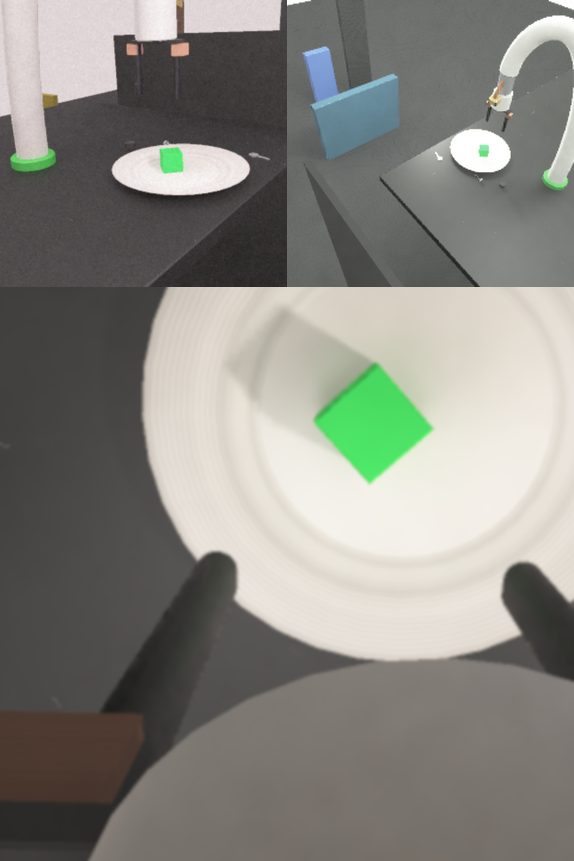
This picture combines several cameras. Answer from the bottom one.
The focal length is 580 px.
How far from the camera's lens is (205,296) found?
0.251 m

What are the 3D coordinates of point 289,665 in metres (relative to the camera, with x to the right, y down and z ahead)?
(0.003, 0.049, 0.331)

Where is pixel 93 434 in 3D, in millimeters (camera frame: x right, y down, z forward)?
(-96, -70, 294)

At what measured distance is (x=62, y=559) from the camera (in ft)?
1.050

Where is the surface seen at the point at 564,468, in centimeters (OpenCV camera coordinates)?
(13.7, -5.1, 26.9)

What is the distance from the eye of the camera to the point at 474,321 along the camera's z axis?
0.251m

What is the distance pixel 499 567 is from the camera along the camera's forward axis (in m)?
0.288

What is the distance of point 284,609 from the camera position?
11.91 inches

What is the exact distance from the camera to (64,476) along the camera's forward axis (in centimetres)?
30.3

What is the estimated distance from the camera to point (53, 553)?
319 mm

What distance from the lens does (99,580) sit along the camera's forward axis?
32.3cm

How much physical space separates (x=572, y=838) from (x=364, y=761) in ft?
0.042

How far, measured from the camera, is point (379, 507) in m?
0.289
